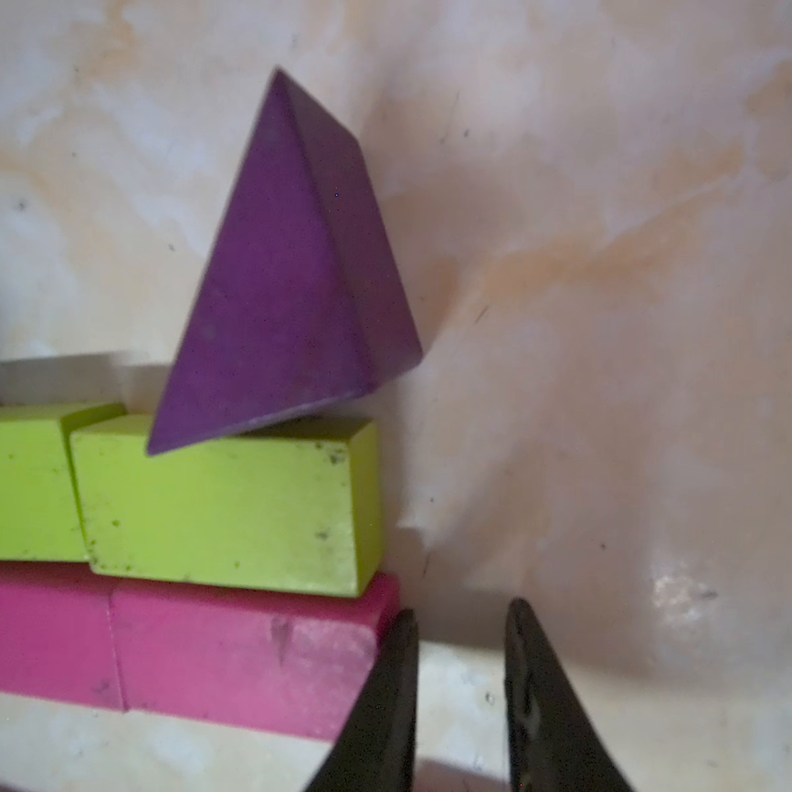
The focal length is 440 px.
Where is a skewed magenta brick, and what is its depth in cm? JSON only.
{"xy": [261, 661], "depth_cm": 9.0}
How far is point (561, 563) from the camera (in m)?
0.093
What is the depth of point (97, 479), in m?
0.090
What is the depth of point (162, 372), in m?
0.100
